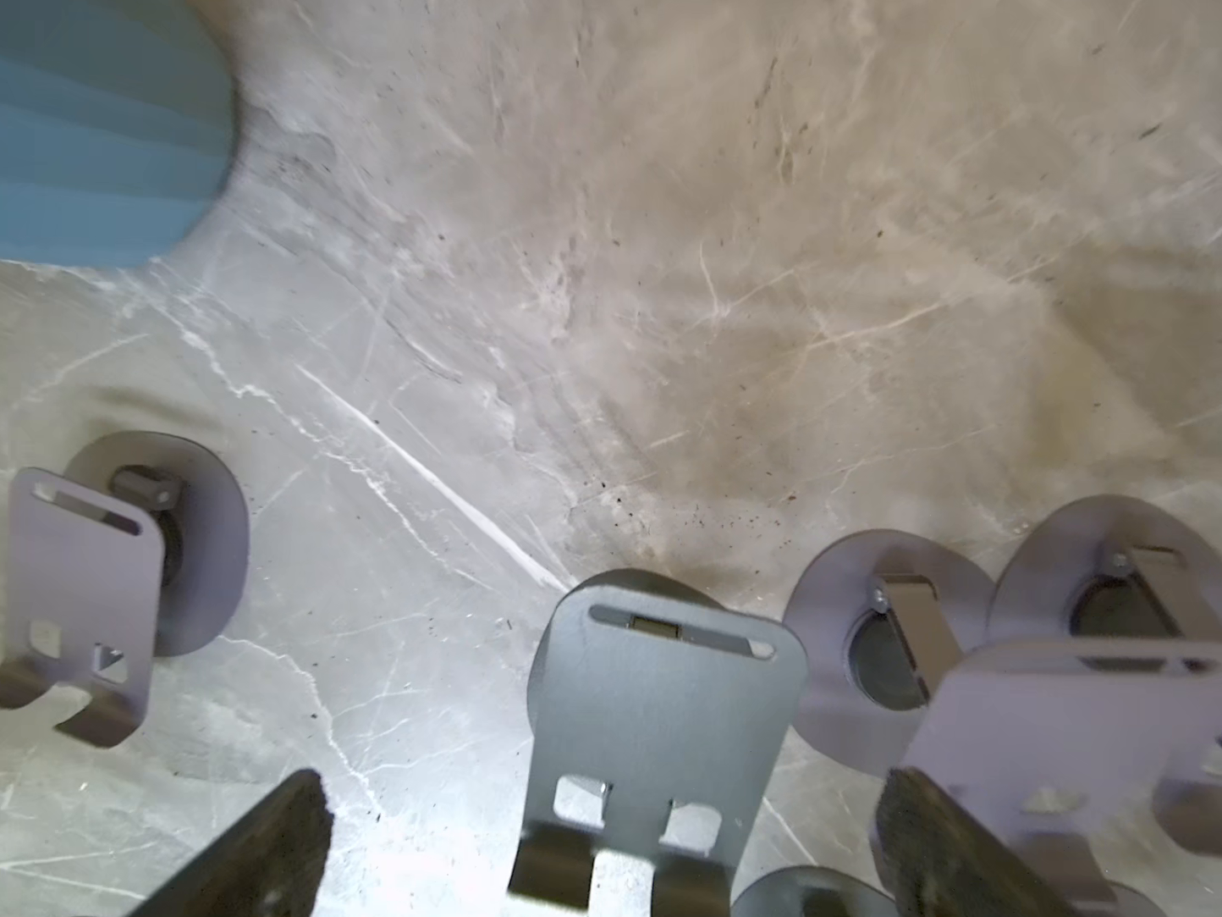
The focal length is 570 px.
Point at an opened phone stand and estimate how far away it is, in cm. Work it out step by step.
Location: (661, 723)
Edges: (528, 719), (766, 787)
Size in pixels = √((766 - 528)² + (787 - 719)²) = 248 px
Actual size ≈ 6.1 cm
Depth = focal length · actual size / size in pixels = 570 · 6.1 / 248 = 14.0 cm
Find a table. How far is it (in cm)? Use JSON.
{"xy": [730, 229], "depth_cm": 21.2}
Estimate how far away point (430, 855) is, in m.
0.225
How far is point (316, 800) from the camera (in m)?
0.093
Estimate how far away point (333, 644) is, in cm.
22.6
